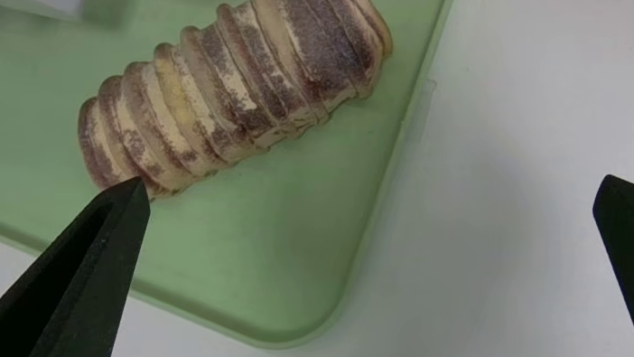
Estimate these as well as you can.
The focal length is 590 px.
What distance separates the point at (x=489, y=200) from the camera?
about 253 mm
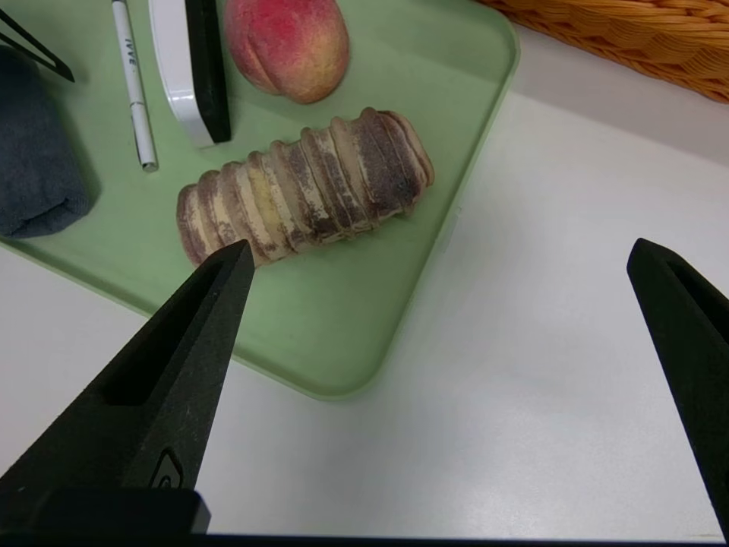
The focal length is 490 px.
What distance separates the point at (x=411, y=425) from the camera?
about 286 mm
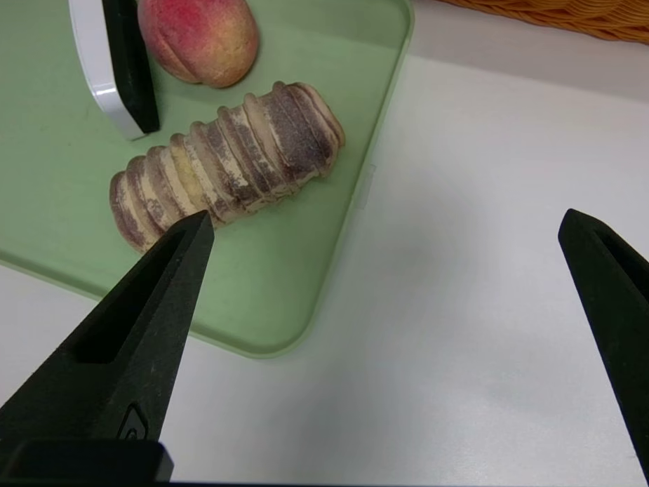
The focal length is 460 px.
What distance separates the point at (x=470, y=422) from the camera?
about 256 mm
